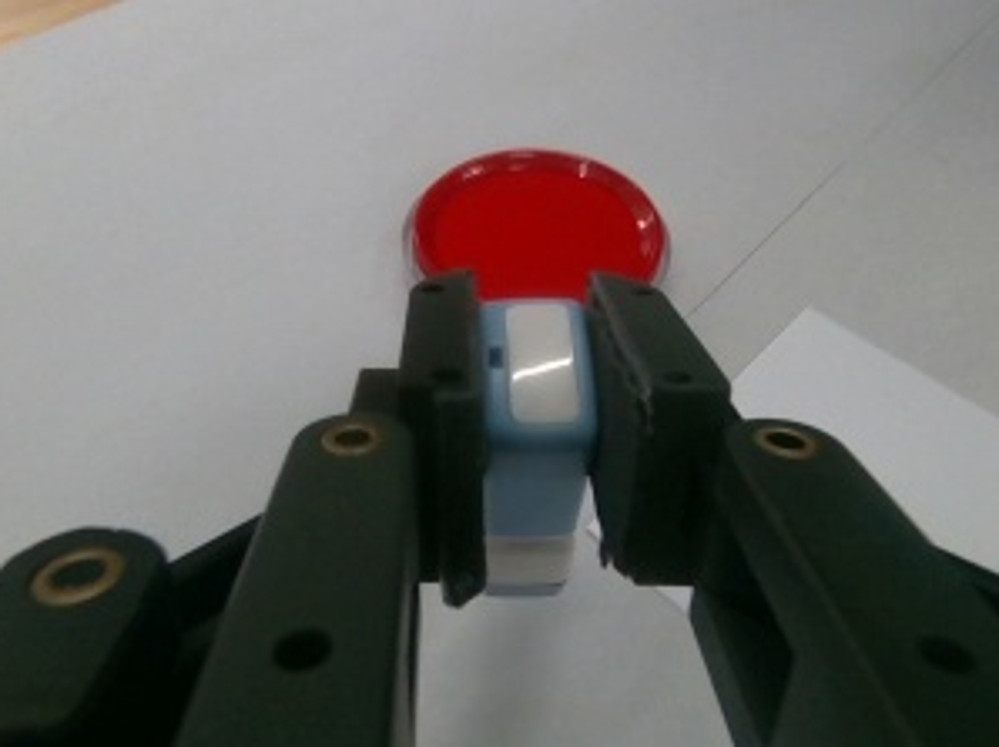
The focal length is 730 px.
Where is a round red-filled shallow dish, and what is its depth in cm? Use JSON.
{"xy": [534, 219], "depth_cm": 22.2}
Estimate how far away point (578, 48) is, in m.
0.306
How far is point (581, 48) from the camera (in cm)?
30.6
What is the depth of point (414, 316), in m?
0.103
